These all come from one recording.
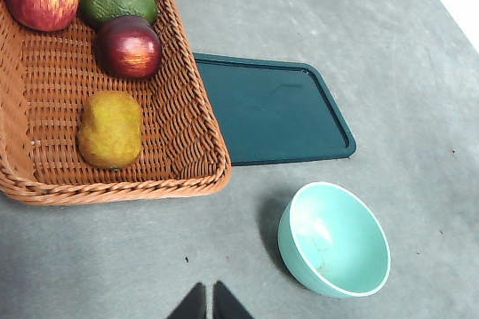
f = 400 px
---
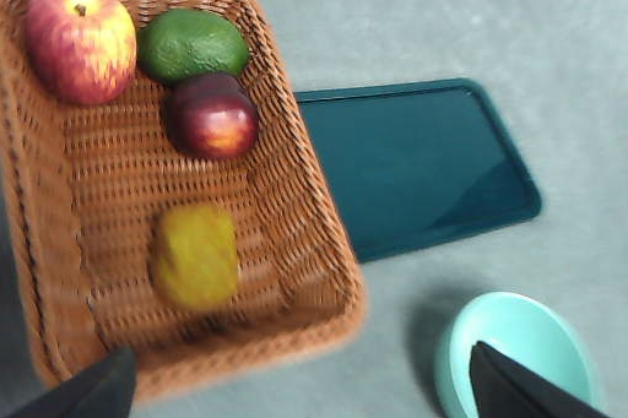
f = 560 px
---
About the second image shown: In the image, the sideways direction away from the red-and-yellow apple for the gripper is right.
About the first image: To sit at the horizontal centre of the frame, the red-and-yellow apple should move right.
